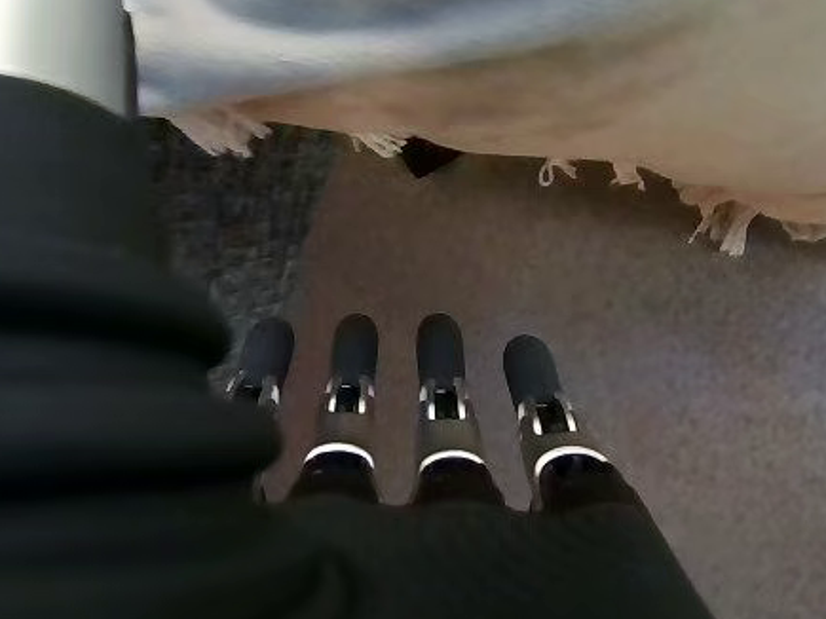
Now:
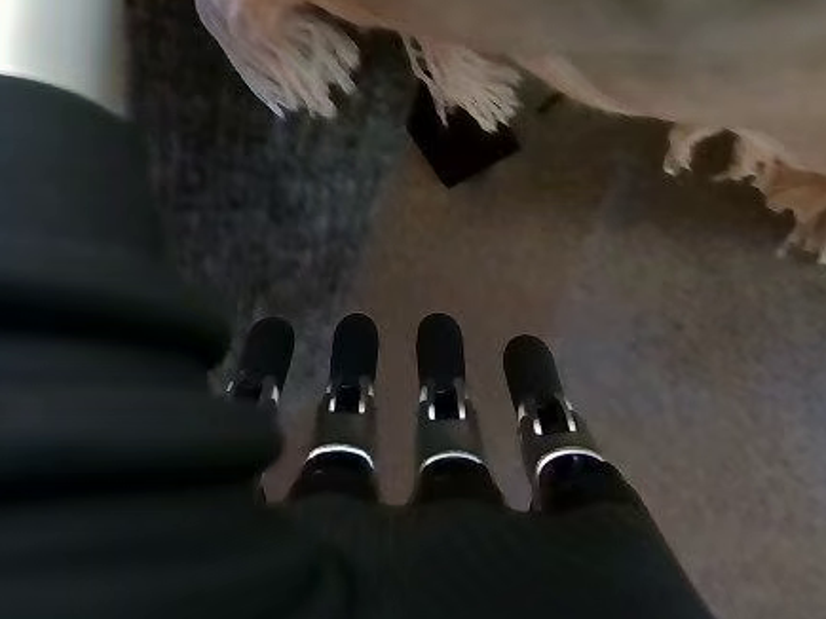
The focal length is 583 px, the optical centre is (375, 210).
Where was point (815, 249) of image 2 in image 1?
[719, 238]
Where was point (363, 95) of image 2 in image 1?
[292, 129]
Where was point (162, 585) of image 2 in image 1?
on the gripper
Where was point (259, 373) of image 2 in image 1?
on the gripper
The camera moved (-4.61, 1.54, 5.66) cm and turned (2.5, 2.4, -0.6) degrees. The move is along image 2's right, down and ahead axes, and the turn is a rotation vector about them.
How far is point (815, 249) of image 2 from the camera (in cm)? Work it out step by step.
Same point in image 1: (719, 238)
Lens distortion: too large to triangulate
Estimated depth ≈ 36.7 cm
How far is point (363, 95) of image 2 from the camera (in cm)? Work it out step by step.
Same point in image 1: (292, 129)
Lens distortion: small
Without the rotation = (292, 129) rotated by (-2.5, -2.4, 0.6) degrees = (268, 153)
Shift in x = 268 - 363 = -95 px
Pixels from centre = 268 - 375 = -107 px
Depth = (focal length × move right - pixels from centre × move ahead) / shift = (583 × (-4.61) - (-107) × 5.66) / (-95) = (-2687.63 - (-605.62)) / (-95) = -2082.01 / (-95) = 21.9 cm
